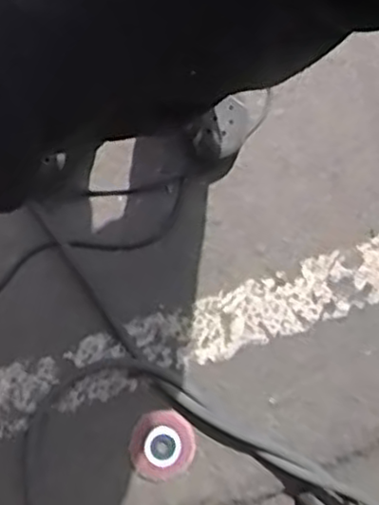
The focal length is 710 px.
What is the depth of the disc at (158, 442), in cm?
100.7
